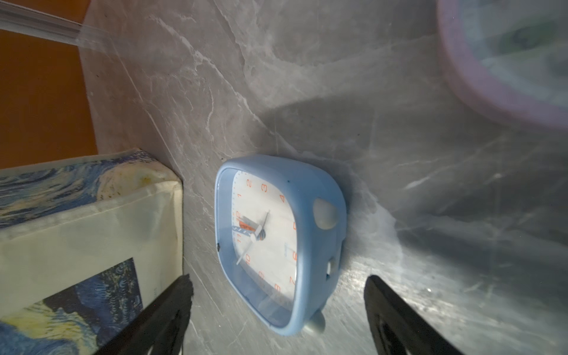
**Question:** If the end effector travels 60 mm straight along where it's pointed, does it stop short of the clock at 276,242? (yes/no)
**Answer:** No.

